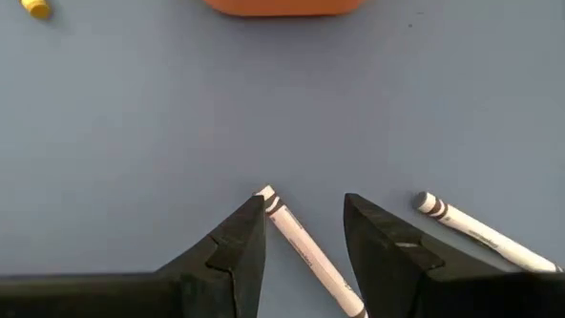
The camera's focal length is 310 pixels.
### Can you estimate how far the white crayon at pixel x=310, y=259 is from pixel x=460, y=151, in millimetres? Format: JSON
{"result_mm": 89}

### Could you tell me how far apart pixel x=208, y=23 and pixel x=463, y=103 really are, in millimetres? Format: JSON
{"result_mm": 130}

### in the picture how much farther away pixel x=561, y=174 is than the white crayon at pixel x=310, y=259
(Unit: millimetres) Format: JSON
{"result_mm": 21}

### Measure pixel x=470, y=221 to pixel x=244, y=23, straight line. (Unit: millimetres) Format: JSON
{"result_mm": 139}

